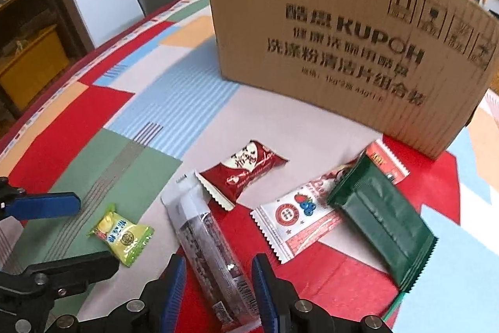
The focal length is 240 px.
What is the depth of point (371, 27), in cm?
10.5
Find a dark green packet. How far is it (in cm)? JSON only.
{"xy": [384, 224], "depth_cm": 12.3}
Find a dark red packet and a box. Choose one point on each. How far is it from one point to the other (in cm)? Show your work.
Dark red packet: pixel (242, 173), depth ≈ 15.2 cm
Box: pixel (345, 40), depth ≈ 12.6 cm
Gap across the image ≈ 12.0 cm
Depth gap = 15.2 - 12.6 = 2.6 cm
Total distance = sqrt(gap across the image^2 + depth gap^2) = sqrt(12.0^2 + 2.6^2) = 12.3 cm
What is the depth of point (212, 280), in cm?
12.6
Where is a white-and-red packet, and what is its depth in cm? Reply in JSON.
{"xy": [308, 216], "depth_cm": 14.0}
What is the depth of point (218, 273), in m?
0.126
